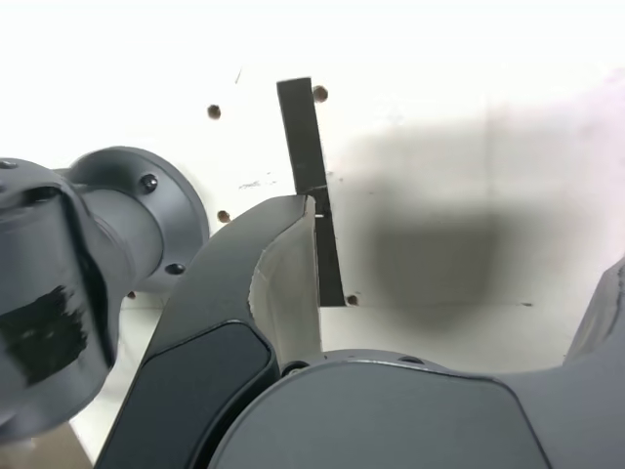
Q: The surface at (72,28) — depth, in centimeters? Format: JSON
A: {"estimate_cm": 21.9}
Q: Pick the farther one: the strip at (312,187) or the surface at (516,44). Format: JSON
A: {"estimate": "strip at (312,187)"}
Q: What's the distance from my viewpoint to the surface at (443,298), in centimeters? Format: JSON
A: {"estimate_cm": 24.9}
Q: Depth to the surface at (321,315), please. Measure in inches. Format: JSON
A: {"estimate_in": 10.7}
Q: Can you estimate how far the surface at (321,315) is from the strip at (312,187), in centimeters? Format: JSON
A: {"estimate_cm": 9.4}
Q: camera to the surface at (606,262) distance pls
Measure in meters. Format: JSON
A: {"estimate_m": 0.219}
